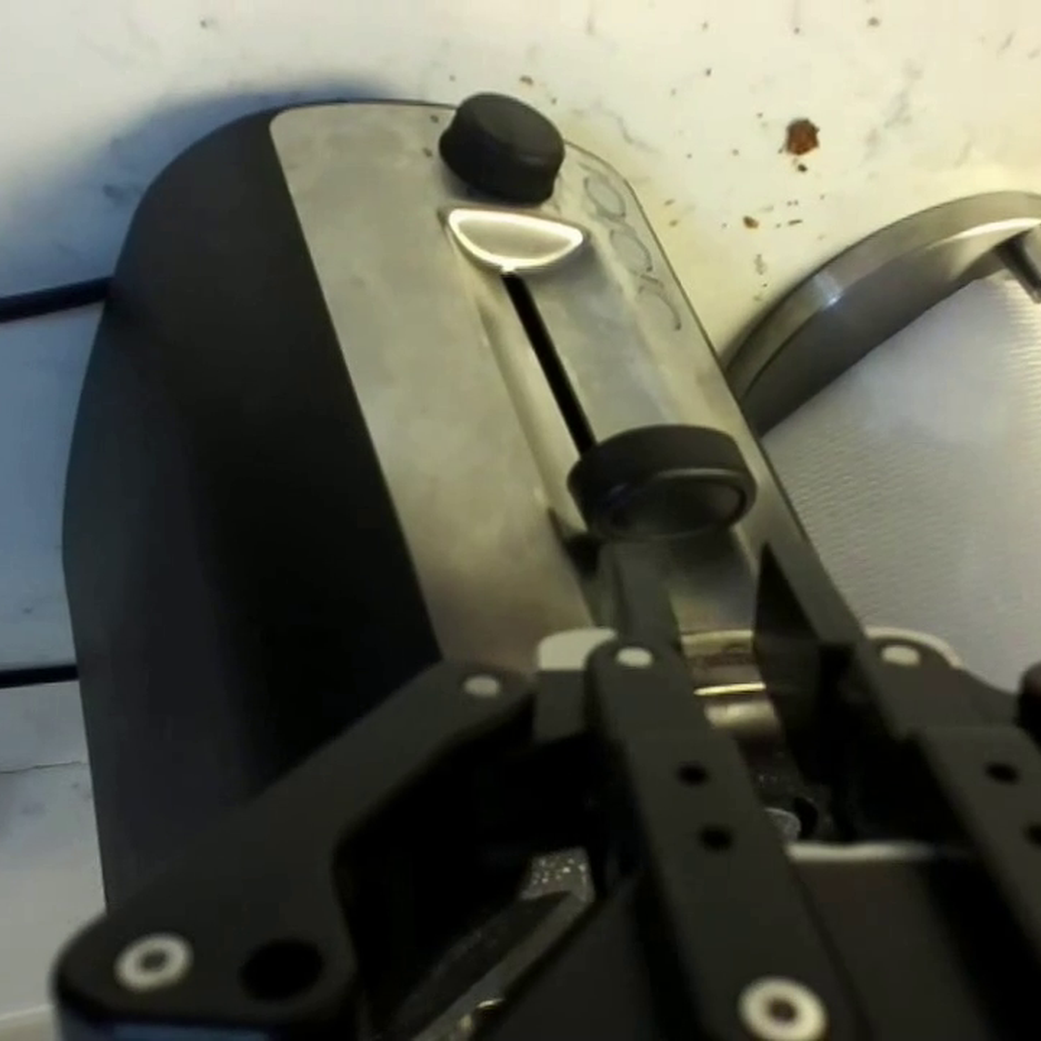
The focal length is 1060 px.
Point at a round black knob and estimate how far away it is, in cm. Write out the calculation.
Position in the image: (502, 142)
Endpoints: (449, 124), (558, 170)
Size in pixels = sqrt((558 - 449)**2 + (170 - 124)**2) = 118 px
Real size ~ 2.6 cm
Depth = focal length * real size / size in pixels = 1060 * 2.6 / 118 = 23.4 cm
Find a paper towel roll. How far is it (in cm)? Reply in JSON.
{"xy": [1004, 522], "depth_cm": 34.8}
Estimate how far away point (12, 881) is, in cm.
46.5
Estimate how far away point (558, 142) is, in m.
0.245
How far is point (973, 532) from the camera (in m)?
0.353
